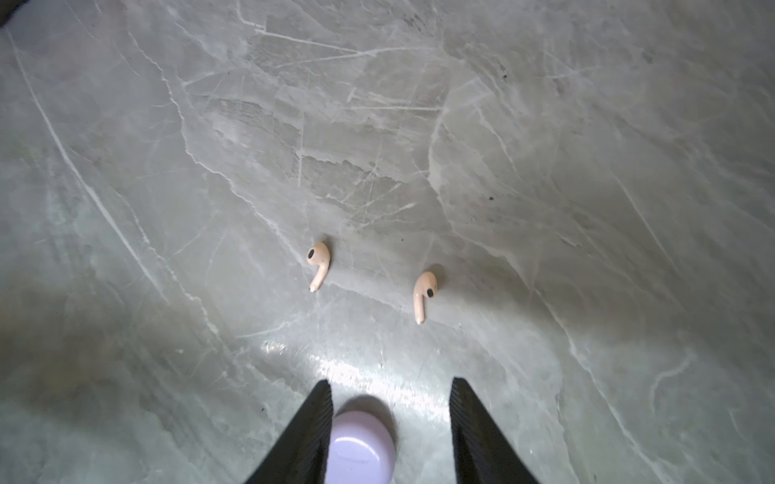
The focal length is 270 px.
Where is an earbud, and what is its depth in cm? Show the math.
Location: (426, 281)
Opposite edges: (415, 314), (431, 273)
Span in pixels = √((431 − 415)² + (314 − 273)²) = 44 px
Real span ≈ 2.8 cm
Distance = focal length × real span / span in pixels = 270 × 2.8 / 44 = 17.2 cm
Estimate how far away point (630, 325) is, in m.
0.161
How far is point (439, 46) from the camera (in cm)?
18.4
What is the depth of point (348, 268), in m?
0.191
